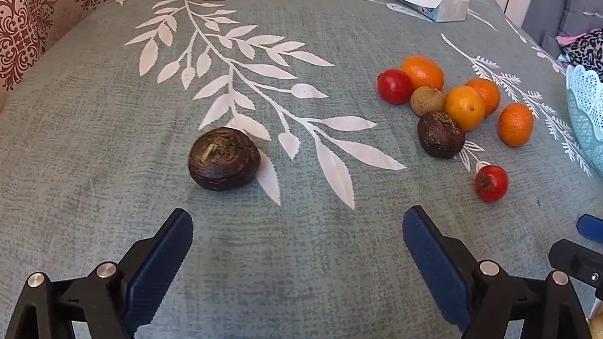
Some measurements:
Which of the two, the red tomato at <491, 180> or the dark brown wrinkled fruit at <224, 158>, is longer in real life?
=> The dark brown wrinkled fruit.
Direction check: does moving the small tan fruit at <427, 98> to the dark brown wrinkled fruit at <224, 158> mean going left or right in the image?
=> Left.
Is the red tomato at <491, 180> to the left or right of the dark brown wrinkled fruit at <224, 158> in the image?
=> Right.
